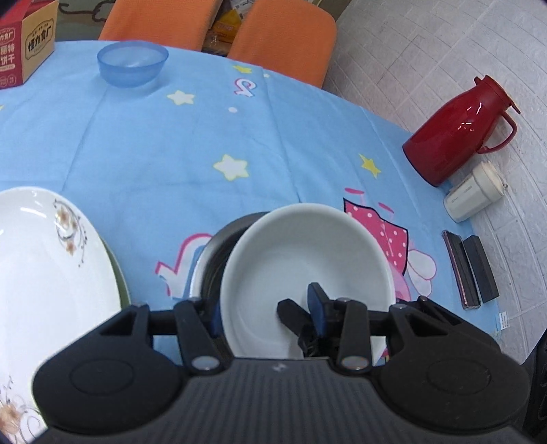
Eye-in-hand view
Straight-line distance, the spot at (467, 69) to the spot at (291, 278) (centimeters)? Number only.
74

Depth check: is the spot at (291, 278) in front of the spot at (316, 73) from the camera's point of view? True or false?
true

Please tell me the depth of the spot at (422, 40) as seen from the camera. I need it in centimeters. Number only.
57

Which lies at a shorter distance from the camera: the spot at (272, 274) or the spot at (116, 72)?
spot at (272, 274)

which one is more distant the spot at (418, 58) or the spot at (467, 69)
spot at (418, 58)

